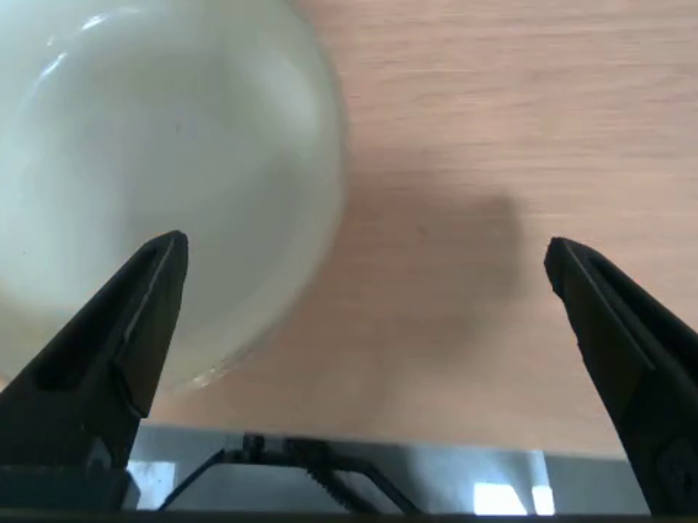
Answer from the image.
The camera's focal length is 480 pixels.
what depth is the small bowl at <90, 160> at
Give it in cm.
roughly 18 centimeters
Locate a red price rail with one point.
The camera can't see the red price rail from here.
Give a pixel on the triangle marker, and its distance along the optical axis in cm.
The camera can't see the triangle marker from here.
